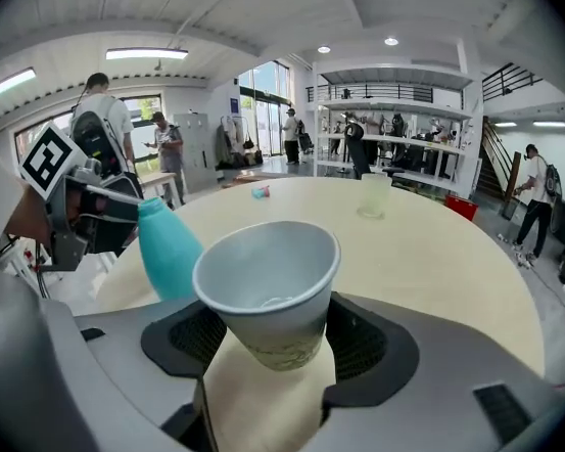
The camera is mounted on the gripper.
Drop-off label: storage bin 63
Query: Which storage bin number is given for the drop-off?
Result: Bin 63
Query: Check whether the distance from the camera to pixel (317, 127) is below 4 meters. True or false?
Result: True
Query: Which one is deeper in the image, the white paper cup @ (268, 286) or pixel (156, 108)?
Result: Pixel (156, 108)
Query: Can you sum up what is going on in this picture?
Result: A gripper holds a pale cup over a large light-coloured table in a bright workshop, with people and shelves in the background.
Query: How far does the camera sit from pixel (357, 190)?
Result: 0.57 meters
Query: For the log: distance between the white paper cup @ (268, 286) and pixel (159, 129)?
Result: 3.11 meters
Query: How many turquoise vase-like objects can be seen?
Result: Just one
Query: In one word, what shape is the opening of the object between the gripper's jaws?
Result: Round
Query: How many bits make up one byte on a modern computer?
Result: Eight bits
